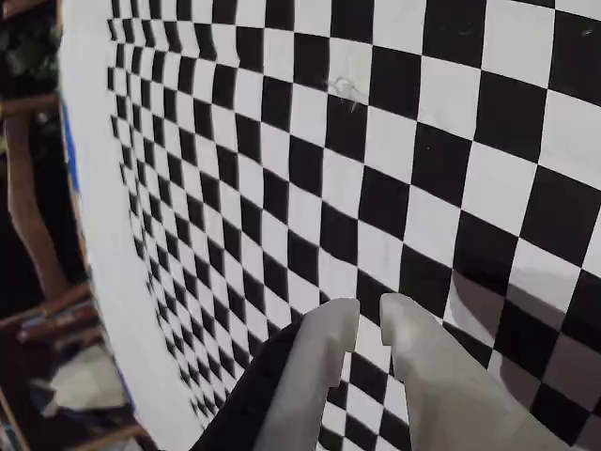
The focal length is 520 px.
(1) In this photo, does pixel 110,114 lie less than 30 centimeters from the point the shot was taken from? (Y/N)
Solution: N
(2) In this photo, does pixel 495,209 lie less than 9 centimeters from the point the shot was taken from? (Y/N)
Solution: N
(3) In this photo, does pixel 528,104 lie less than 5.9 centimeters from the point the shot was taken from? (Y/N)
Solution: N
